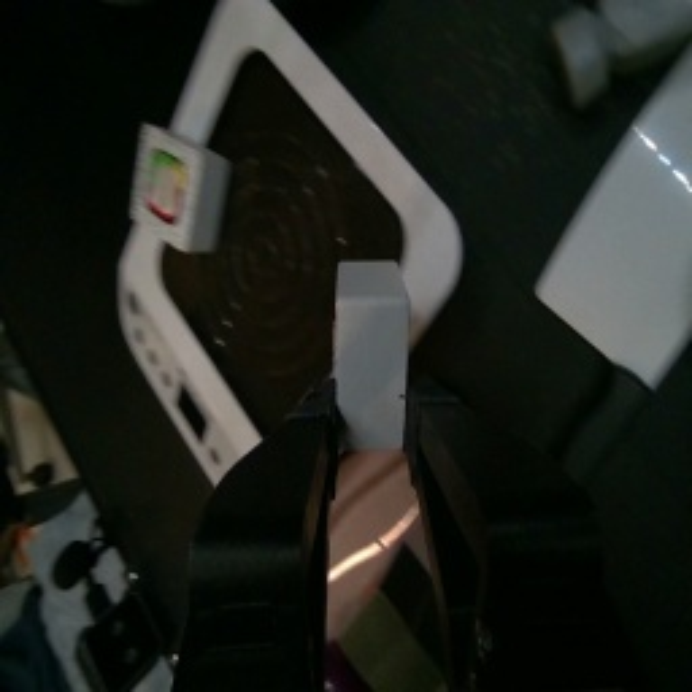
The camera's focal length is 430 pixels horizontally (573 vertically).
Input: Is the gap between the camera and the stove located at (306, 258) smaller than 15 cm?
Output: nope
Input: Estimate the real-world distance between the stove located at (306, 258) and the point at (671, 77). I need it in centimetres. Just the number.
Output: 15.5
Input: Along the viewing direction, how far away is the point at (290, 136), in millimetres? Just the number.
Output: 211
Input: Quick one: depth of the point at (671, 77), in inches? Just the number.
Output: 5.8
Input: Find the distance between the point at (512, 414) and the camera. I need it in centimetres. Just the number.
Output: 18.1
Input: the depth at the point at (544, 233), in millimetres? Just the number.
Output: 170
